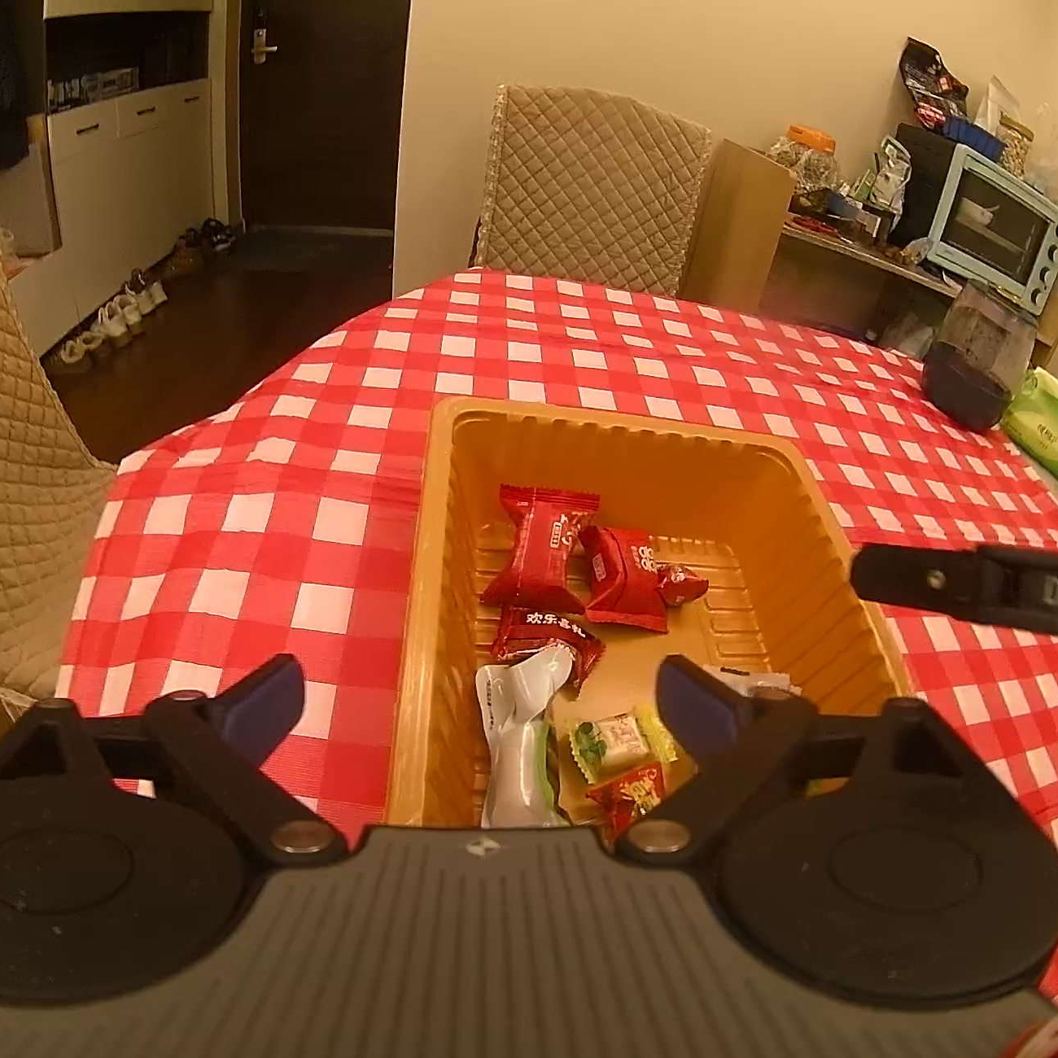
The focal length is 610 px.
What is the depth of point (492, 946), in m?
0.044
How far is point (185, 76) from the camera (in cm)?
203.0
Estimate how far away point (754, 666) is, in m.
0.288
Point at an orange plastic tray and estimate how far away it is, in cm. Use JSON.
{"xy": [734, 504], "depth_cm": 33.8}
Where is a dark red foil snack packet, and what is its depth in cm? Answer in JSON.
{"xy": [548, 519], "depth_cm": 29.9}
